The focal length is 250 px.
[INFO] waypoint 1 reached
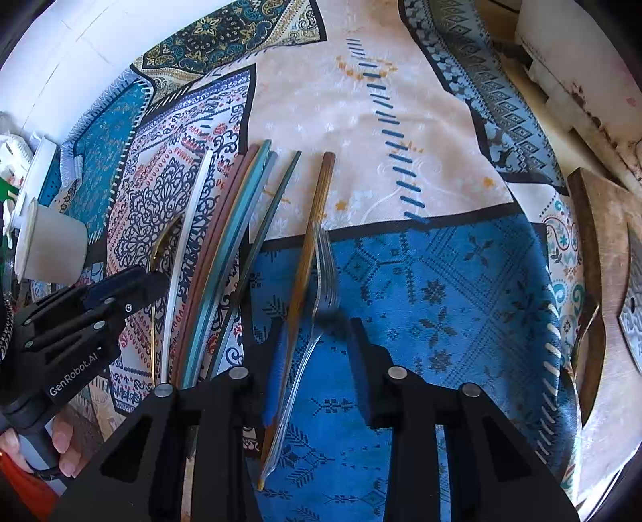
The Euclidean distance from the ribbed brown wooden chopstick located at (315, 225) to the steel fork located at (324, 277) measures 1.2 inches.
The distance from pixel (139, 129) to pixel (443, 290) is 13.9 inches.
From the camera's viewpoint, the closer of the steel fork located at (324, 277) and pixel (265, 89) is the steel fork located at (324, 277).
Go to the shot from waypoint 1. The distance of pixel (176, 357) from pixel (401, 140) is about 8.2 inches.
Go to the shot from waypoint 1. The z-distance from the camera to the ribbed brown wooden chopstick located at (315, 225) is 5.4 inches.
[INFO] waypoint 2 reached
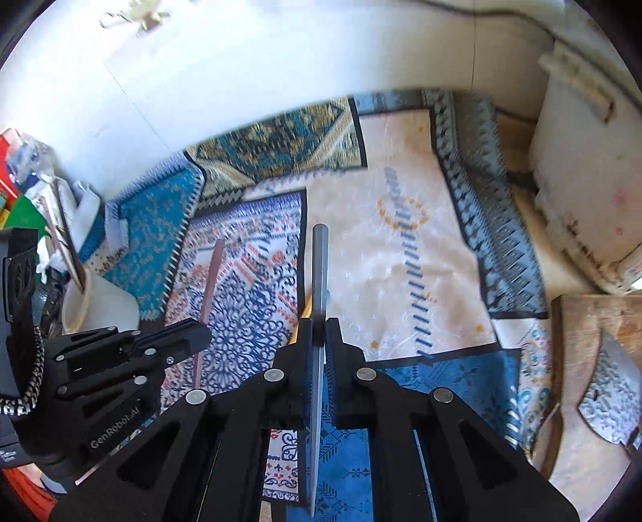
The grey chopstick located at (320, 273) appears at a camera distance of 4.9 inches.
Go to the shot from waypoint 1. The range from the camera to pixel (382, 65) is 5.4 inches.
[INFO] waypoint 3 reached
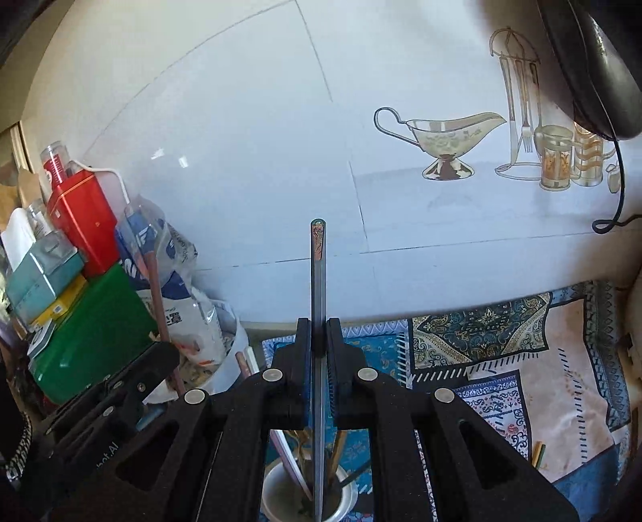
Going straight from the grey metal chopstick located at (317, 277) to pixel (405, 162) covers 6.4 inches.
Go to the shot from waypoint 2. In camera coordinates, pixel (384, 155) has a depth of 11.0 inches.
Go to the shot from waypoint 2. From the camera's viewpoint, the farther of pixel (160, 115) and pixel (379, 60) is pixel (160, 115).
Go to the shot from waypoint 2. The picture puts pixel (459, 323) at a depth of 6.9 inches.
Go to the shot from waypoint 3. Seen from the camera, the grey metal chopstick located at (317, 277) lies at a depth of 4.8 inches.
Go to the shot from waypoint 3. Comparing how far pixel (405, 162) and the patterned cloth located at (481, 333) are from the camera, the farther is the patterned cloth located at (481, 333).
